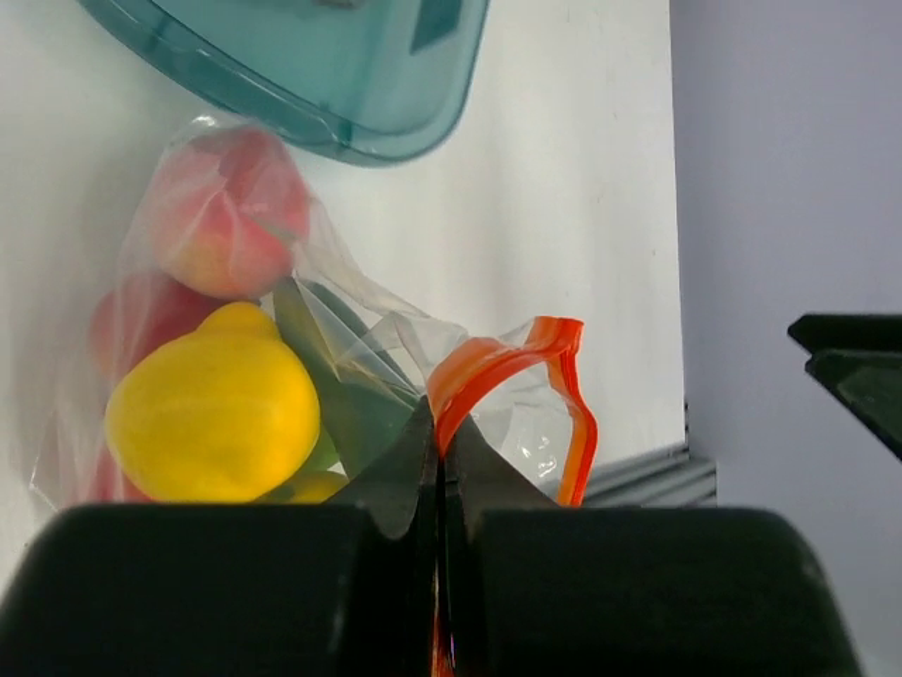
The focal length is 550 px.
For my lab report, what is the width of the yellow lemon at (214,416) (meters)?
0.075 m
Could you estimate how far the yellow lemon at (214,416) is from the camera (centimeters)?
20.1 cm
